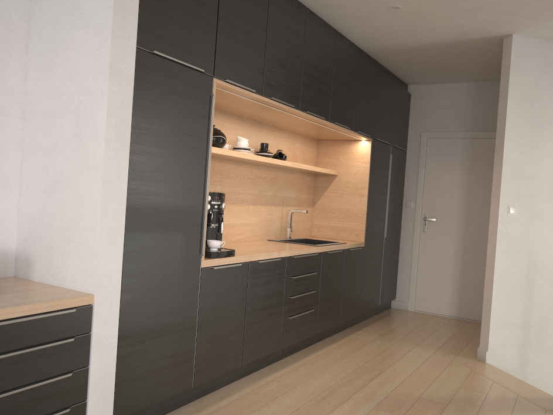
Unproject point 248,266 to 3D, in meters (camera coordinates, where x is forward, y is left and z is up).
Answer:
(3.41, 0.19, -0.39)

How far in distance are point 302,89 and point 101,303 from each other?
2.24 metres

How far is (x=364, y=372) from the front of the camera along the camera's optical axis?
3826 millimetres

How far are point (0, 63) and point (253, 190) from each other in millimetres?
2347

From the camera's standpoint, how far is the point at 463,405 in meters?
3.31

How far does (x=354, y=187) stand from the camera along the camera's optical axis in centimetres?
528

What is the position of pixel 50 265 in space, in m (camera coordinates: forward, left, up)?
(2.49, 1.08, -0.28)

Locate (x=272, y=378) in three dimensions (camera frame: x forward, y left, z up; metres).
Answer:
(3.55, 0.03, -1.17)

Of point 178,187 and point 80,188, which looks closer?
point 80,188

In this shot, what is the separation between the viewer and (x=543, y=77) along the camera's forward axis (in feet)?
14.2

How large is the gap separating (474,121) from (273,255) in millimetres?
3417

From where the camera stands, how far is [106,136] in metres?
2.32

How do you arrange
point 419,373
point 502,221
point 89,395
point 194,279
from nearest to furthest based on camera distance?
point 89,395 → point 194,279 → point 419,373 → point 502,221

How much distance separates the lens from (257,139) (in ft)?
14.7

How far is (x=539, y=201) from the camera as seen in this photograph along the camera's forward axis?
435 centimetres

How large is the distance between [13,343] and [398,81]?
5.01 meters

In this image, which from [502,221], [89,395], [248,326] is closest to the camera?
[89,395]

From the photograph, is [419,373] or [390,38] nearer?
[419,373]

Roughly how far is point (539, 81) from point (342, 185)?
2.01 metres

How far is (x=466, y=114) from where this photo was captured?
5.93 metres

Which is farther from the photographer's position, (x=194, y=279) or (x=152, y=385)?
(x=194, y=279)

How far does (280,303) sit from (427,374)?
1.22 m

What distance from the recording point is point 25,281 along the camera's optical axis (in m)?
2.52
